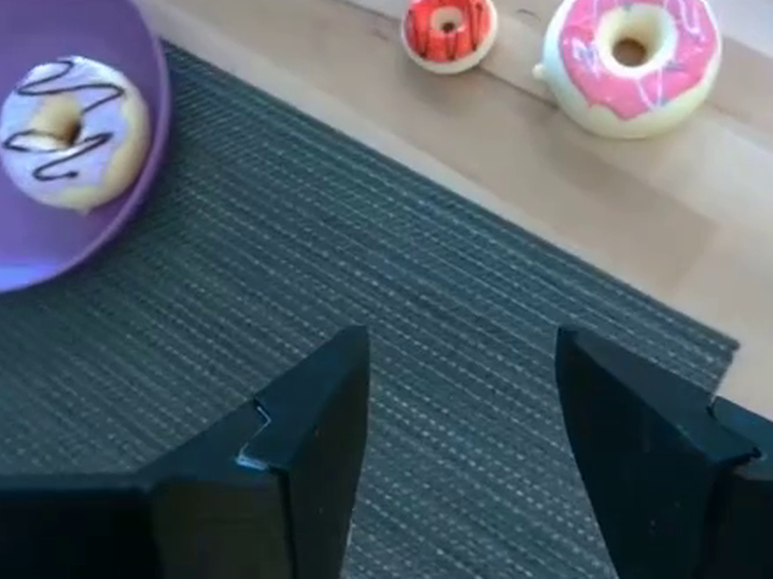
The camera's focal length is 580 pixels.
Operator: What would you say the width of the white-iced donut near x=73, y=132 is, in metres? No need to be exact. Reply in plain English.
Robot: The white-iced donut near x=73, y=132 is approximately 0.08 metres in width.
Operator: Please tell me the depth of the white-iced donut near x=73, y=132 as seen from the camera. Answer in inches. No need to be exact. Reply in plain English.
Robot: Measured from the camera, the white-iced donut near x=73, y=132 is 13 inches away.
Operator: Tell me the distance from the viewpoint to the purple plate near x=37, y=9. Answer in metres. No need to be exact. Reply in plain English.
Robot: Along the camera's viewing axis, the purple plate near x=37, y=9 is 0.35 metres out.
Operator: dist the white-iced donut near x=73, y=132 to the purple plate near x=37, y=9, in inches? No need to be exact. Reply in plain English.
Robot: The real-world distance between the white-iced donut near x=73, y=132 and the purple plate near x=37, y=9 is approximately 4 inches.
